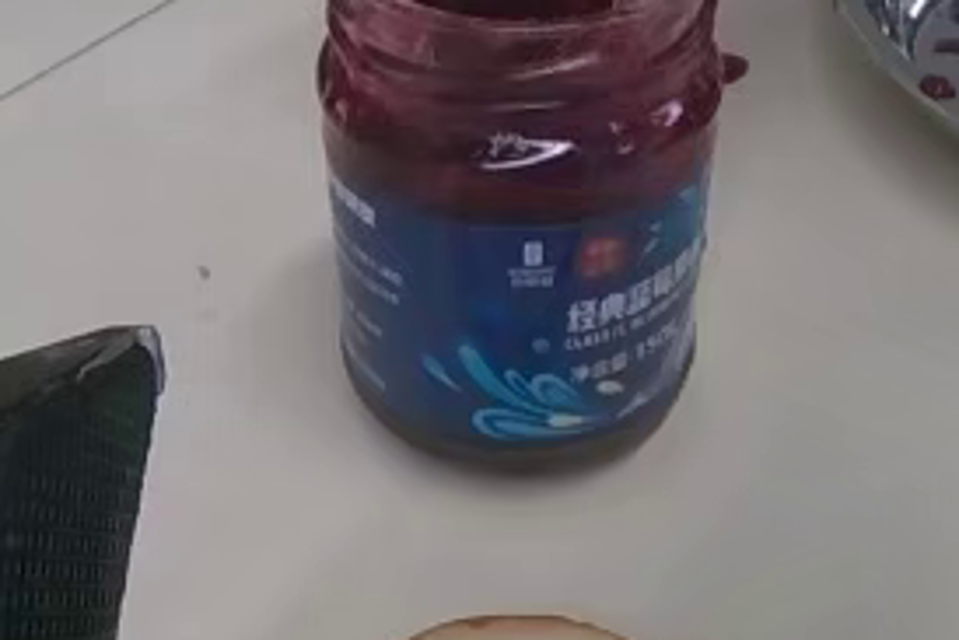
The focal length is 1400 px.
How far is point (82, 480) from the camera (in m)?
0.085
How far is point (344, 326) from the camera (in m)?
0.219
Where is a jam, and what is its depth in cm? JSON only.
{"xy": [519, 166], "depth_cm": 17.9}
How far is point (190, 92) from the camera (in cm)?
30.3
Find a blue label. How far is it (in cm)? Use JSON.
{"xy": [491, 333], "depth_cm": 19.5}
